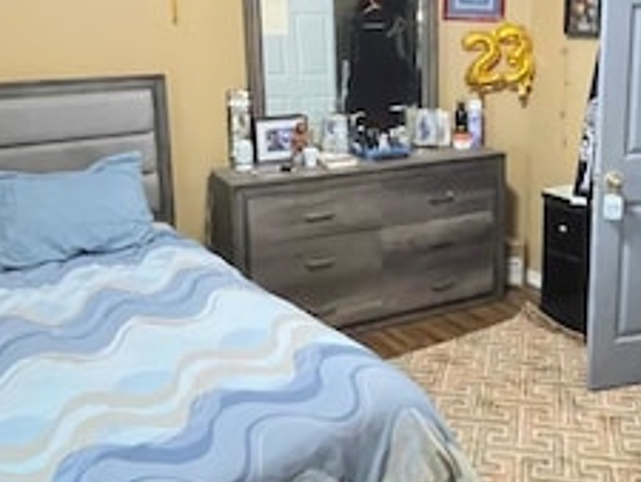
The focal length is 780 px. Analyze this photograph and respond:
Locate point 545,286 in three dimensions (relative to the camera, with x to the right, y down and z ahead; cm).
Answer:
(112, 22, 373)

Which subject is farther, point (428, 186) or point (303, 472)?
point (428, 186)

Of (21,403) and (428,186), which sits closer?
(21,403)

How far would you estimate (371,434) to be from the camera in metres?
1.83

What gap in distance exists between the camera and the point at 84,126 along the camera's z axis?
134 inches

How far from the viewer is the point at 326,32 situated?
3.82 meters

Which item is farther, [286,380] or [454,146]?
[454,146]

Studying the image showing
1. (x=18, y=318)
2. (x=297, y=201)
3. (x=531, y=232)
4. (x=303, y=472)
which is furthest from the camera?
(x=531, y=232)

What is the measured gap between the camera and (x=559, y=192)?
12.0ft

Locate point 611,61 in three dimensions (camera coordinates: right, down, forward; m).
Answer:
(1.09, -0.67, 2.73)

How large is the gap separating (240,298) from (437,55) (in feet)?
6.91

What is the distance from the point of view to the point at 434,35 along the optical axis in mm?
3963

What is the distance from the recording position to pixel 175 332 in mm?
2288

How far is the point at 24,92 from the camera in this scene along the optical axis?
331 centimetres

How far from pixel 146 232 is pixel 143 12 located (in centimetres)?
104

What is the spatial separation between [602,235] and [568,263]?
0.69 m

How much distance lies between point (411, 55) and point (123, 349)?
240 centimetres

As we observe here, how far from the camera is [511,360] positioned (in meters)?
3.41

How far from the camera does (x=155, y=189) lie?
3.60 m

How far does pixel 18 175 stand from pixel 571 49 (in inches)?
100

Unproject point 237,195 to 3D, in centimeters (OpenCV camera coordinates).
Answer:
(-33, -21, 343)

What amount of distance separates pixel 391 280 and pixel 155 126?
4.31ft

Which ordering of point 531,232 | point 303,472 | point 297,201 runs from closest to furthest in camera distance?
1. point 303,472
2. point 297,201
3. point 531,232
